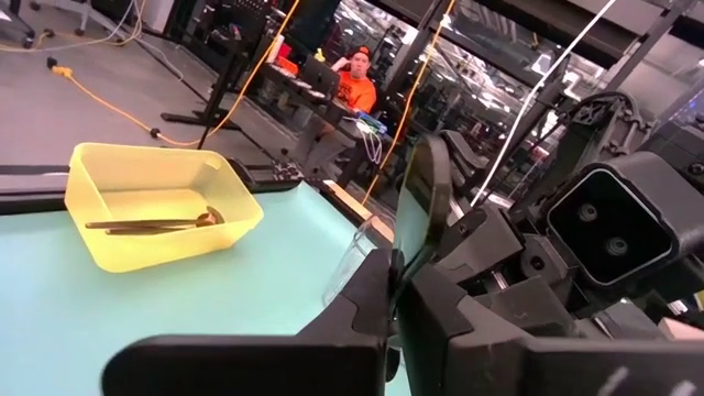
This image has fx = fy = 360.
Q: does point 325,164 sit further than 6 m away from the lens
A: No
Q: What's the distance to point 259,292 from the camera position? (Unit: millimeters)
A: 435 mm
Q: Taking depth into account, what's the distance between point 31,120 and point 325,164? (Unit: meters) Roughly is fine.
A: 1.86 m
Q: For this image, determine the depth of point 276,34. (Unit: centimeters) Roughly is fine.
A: 214 cm
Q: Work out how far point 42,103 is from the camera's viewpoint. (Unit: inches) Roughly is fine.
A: 77 in
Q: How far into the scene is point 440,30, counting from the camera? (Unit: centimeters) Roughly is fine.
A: 342 cm
